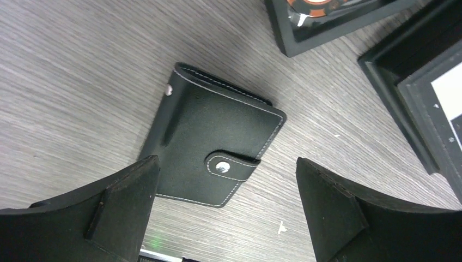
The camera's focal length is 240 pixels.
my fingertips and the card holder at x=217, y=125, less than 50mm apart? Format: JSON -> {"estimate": true}
